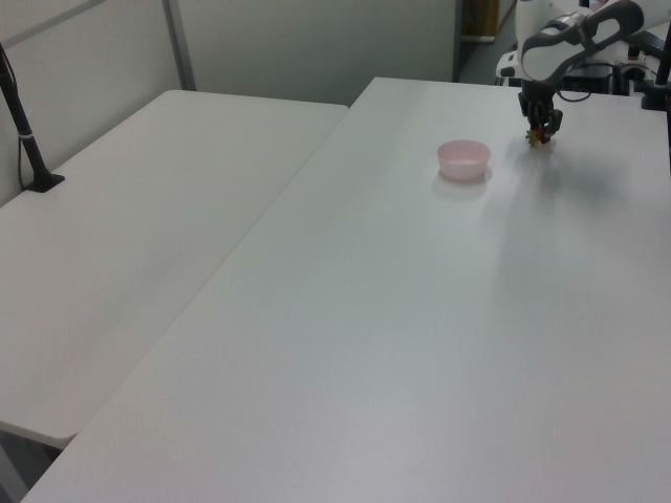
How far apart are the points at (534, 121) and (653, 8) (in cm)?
47.6
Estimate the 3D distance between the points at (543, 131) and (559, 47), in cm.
31.8
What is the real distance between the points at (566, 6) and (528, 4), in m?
0.071
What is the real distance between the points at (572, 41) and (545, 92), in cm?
24.9
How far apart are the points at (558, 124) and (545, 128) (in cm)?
3.4
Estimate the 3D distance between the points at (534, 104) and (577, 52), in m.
0.300
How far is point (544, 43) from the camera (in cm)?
119.2
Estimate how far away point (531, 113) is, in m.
1.483
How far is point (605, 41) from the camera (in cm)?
110.9
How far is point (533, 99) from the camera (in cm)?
140.8
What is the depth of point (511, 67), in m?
1.378
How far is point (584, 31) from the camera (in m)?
1.123
